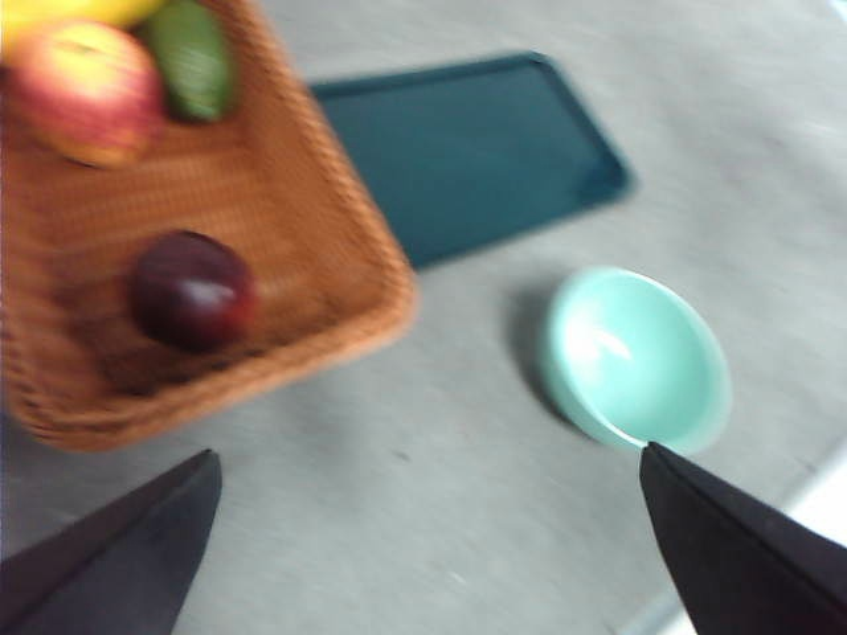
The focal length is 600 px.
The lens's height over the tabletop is 34.4cm.
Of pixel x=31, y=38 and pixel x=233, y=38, pixel x=233, y=38 is lower.
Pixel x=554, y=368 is 2.8cm above the tabletop.
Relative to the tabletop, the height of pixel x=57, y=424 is 6.3cm.
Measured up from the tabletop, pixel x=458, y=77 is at 0.0cm.
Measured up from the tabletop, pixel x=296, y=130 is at 5.5cm.
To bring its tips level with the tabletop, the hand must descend 22.8cm.
